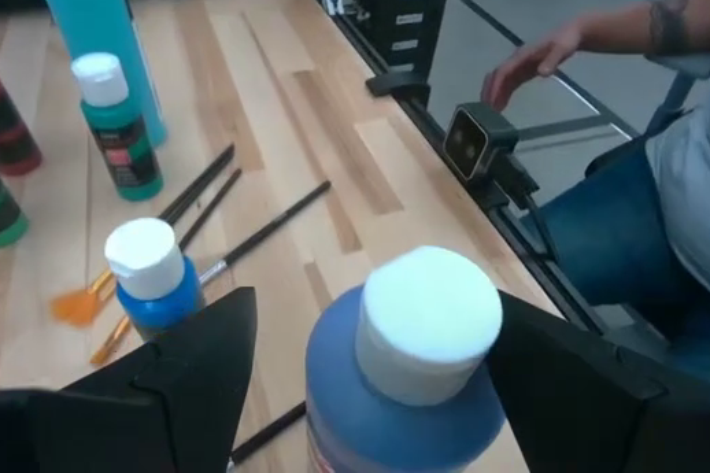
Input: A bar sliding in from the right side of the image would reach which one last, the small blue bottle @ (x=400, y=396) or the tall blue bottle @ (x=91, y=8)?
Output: The tall blue bottle.
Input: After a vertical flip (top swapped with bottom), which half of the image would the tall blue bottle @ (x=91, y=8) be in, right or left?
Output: Left.
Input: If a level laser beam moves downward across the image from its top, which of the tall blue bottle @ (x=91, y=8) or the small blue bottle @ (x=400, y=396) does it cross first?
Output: The tall blue bottle.
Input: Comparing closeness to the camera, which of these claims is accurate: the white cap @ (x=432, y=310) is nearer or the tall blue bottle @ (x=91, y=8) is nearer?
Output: The white cap is nearer.
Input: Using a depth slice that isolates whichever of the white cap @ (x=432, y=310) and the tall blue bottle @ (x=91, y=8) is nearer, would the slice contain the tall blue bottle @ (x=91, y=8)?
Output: No.
